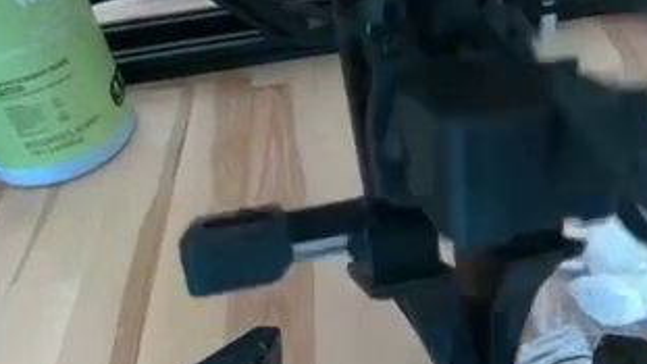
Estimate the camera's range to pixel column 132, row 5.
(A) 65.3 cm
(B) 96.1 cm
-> (A)
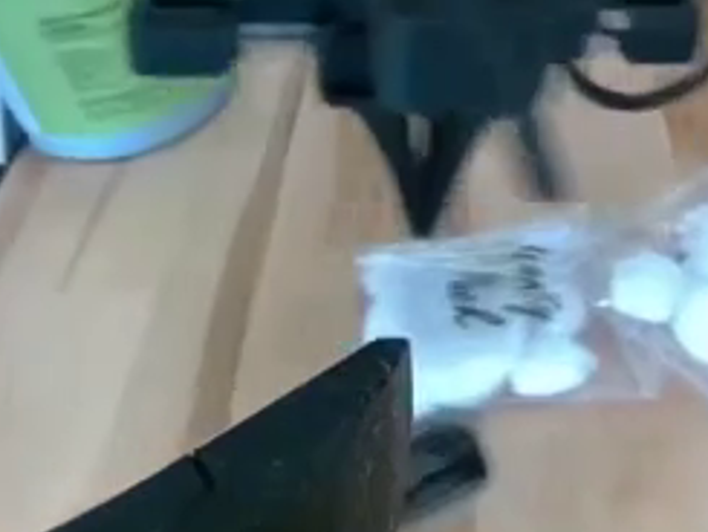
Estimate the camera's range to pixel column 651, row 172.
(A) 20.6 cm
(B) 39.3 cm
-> (B)
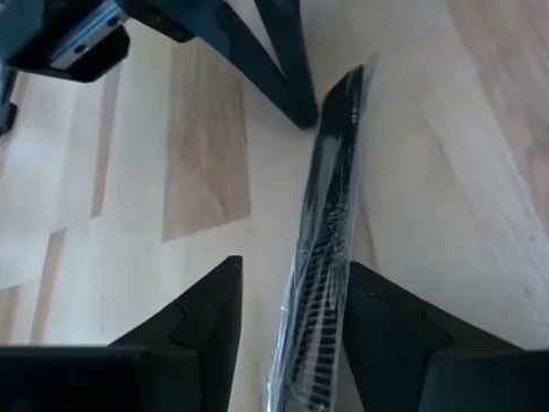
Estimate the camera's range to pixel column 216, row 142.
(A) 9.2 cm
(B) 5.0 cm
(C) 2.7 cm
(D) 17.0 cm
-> (D)
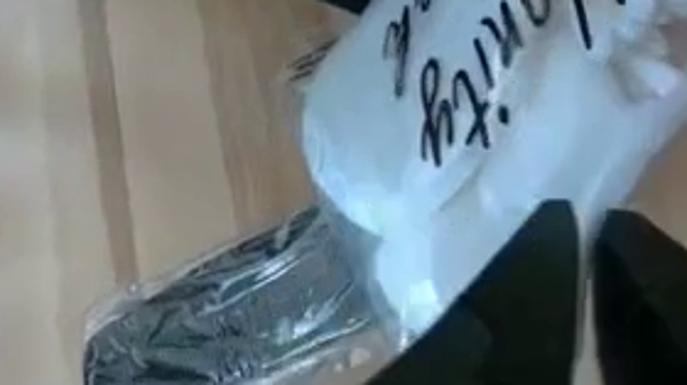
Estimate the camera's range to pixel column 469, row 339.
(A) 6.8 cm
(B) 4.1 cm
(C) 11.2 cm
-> (A)
